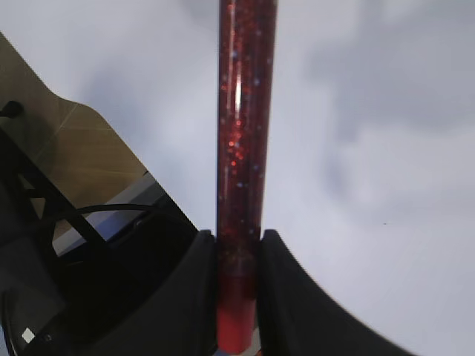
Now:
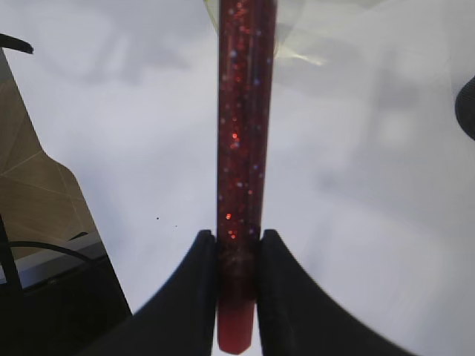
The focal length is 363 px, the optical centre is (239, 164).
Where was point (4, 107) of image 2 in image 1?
hidden
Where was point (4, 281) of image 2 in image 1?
[84, 240]
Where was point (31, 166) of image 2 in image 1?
[80, 110]
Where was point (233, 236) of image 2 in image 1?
moved
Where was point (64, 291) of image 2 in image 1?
[149, 230]
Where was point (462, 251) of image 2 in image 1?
out of view
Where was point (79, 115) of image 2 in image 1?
[74, 30]
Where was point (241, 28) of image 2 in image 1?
moved
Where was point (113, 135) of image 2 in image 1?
[124, 44]
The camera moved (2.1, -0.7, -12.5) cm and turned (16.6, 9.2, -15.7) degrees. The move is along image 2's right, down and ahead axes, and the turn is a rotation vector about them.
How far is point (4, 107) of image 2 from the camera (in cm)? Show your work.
Match in image 1: hidden, so can't triangulate
Depth by eye ~ 135.4 cm
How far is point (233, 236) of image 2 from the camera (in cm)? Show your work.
Match in image 1: it moved, so can't triangulate
Depth by eye ~ 10.1 cm
